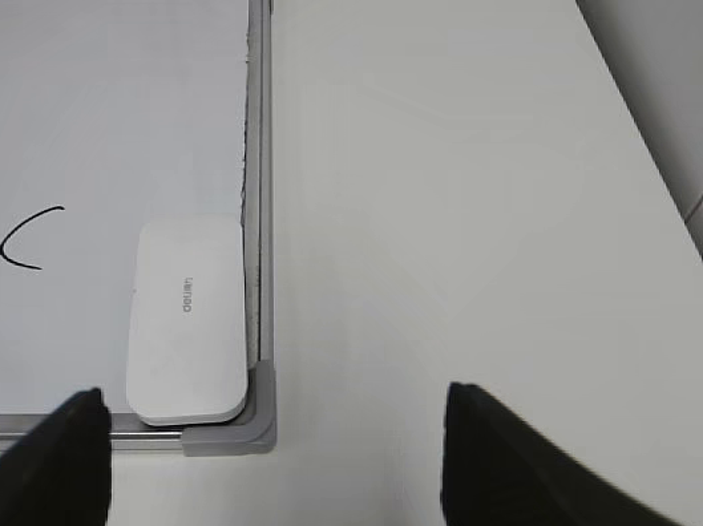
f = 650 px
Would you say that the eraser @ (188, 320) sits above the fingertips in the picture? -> yes
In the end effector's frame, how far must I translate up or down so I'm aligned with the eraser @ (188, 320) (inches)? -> down by 3.5 inches
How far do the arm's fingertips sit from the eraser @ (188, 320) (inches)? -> 9.6 inches
